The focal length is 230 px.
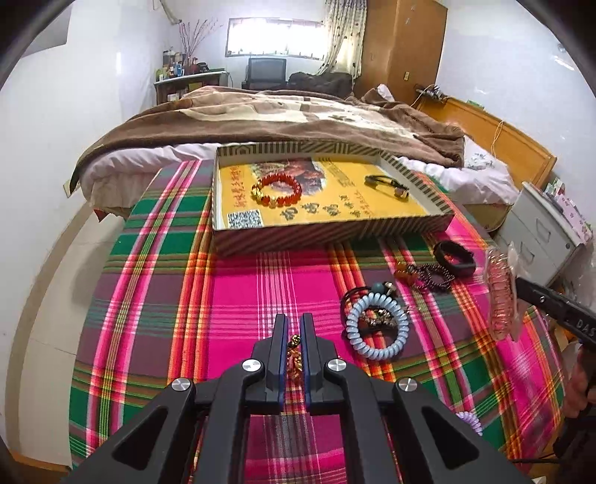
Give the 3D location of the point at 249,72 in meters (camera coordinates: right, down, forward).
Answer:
(-0.511, -2.078, 1.854)

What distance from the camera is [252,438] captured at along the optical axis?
0.114 meters

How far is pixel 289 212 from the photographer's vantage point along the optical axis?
0.274 metres

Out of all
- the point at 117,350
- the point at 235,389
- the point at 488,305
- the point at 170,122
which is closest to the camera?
the point at 235,389

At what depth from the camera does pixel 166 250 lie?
21.8 centimetres

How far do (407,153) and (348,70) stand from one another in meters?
2.117

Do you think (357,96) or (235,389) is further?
(357,96)

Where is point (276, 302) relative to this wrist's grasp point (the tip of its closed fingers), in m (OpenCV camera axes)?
(-0.016, 0.000, 0.061)

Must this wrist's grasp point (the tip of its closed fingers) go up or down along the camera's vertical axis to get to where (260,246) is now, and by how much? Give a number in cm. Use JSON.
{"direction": "up", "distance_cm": 4.8}

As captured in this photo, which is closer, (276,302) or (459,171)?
(276,302)

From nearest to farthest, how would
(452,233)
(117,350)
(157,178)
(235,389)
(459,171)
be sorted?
(235,389) < (117,350) < (452,233) < (157,178) < (459,171)

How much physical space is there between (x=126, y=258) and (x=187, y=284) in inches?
3.60

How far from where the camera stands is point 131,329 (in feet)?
0.499

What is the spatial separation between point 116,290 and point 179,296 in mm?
74

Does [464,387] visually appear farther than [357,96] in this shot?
No

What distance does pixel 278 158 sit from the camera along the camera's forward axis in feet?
1.259

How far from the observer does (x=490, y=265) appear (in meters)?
0.150

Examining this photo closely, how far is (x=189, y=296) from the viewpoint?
0.604 ft

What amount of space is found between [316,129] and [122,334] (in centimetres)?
82.9

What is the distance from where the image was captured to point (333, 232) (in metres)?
0.230

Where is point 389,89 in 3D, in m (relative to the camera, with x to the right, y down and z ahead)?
(0.863, -1.567, 1.523)

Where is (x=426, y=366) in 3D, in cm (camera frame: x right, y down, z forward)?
(11.2, 9.1, 15.7)

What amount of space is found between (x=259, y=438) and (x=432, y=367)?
5.92 inches

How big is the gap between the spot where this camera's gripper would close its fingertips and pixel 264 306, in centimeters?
6.2

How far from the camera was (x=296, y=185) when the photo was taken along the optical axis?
0.306 metres

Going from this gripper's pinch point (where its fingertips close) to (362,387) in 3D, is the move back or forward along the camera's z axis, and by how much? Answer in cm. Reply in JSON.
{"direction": "back", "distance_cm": 6.8}

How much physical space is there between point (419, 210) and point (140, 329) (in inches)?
15.58
